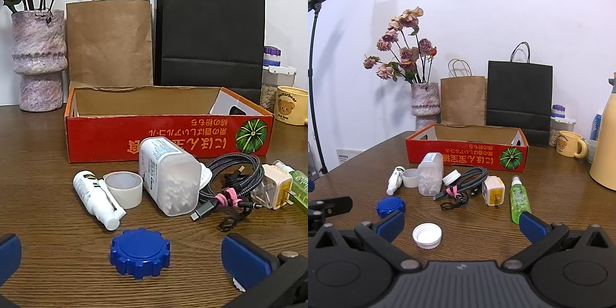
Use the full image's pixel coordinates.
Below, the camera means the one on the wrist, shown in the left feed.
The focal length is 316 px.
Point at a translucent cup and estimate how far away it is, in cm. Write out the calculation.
Position in the image: (123, 189)
Endpoints: (109, 190), (142, 190)
Size in the image = 142 - 109 = 33 px
Real size: about 3.7 cm
Depth = focal length * real size / size in the image = 316 * 3.7 / 33 = 35.4 cm
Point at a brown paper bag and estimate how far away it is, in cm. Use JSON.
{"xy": [109, 43], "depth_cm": 71.3}
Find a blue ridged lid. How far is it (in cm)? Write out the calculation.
Position in the image: (140, 253)
Endpoints: (110, 253), (170, 253)
Size in the image = 170 - 110 = 60 px
Real size: about 5.2 cm
Depth = focal length * real size / size in the image = 316 * 5.2 / 60 = 27.4 cm
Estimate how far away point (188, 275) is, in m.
0.254
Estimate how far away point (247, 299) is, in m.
0.070
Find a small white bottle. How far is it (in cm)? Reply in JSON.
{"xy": [97, 199], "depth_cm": 32.2}
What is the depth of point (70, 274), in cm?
25.7
